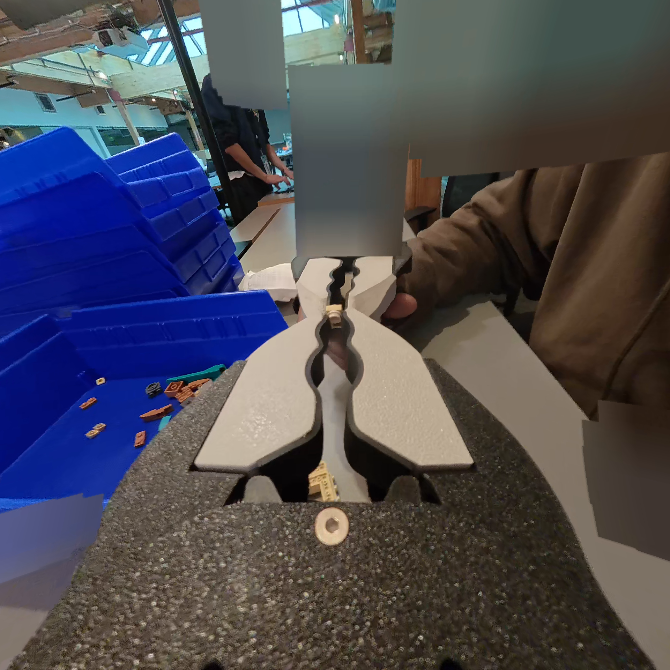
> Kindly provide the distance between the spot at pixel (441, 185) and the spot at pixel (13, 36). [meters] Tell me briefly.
Roughly 6.963 meters in a straight line.
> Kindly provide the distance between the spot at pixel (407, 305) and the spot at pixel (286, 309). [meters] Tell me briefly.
Roughly 0.303 meters in a straight line.
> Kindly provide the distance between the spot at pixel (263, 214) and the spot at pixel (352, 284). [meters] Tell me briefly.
Roughly 1.521 meters in a straight line.
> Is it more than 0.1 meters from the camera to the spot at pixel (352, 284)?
Yep.
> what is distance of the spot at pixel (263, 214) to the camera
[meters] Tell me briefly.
1.505 meters or so.
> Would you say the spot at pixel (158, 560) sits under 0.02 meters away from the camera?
Nope.
